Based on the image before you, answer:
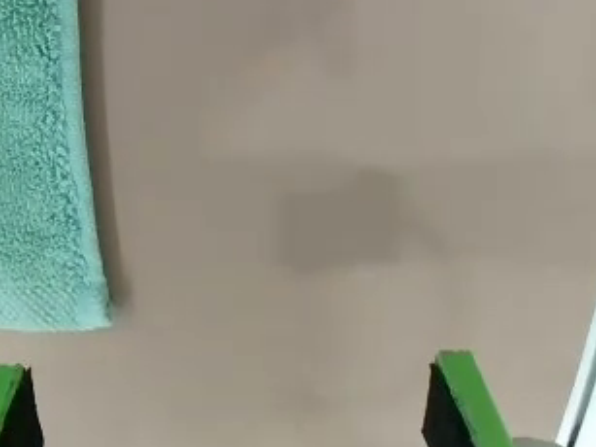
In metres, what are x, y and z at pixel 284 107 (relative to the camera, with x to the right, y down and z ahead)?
(-0.003, -0.030, 0.183)

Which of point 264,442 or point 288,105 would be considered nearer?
point 288,105

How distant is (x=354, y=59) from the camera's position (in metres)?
0.18

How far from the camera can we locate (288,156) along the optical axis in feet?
0.62

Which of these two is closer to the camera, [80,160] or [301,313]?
[80,160]

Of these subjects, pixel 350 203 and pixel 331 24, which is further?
pixel 350 203

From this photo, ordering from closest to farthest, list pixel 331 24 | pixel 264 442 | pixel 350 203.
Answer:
1. pixel 331 24
2. pixel 350 203
3. pixel 264 442

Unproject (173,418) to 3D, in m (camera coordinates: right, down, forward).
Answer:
(-0.041, 0.066, 0.230)

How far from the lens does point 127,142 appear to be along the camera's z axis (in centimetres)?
18.8

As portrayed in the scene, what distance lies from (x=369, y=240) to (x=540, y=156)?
2.11 inches

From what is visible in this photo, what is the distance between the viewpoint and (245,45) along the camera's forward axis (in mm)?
176

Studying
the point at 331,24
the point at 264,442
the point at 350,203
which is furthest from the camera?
the point at 264,442

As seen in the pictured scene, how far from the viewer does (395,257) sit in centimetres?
20.2

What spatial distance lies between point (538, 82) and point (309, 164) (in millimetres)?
66

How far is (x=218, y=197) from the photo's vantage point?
0.19 m

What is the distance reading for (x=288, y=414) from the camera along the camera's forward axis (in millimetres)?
228

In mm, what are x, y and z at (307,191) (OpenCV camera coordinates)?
(3, -9, 193)

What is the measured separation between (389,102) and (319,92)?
0.02 m

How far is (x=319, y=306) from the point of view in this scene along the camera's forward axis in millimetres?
209

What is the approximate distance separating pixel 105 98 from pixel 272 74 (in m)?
0.04

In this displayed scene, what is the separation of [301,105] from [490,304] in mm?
84

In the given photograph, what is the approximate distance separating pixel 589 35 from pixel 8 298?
0.19m

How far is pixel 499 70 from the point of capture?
0.583 feet
